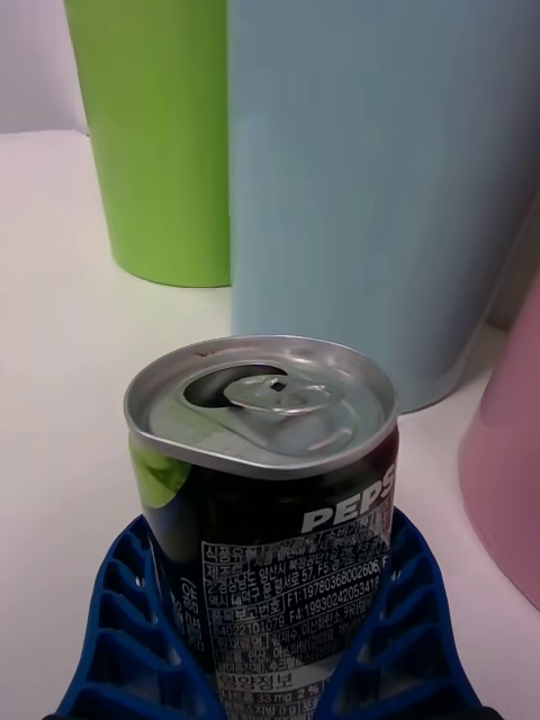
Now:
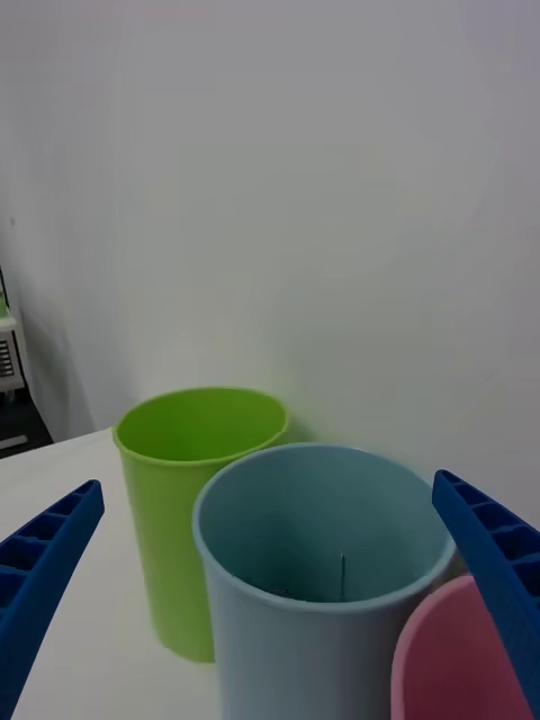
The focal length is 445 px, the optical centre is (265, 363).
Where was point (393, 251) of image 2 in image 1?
out of view
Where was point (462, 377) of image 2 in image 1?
out of view
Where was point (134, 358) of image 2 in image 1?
[52, 19]
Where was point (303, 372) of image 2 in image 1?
out of view
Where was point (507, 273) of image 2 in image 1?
out of view
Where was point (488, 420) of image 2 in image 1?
out of view
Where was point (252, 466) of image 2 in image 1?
out of view
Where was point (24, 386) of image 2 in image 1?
out of view
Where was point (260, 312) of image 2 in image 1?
out of view
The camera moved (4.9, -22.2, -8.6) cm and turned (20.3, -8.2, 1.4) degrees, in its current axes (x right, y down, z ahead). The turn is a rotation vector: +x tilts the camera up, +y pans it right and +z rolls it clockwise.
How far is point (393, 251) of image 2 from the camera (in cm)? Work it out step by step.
In image 1: out of view, so can't triangulate
Depth by eye ≈ 32.0 cm
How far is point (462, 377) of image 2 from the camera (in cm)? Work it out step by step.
In image 1: out of view, so can't triangulate
Depth by eye ≈ 29.6 cm
